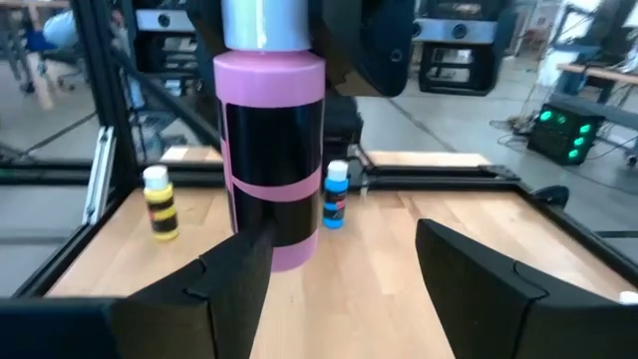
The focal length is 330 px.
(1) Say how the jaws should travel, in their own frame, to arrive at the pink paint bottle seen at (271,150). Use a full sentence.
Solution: The TCP reaches the pink paint bottle seen at (271,150) after a tool-frame translation of 2.4 cm left, 3.0 cm up and 0.6 cm back.
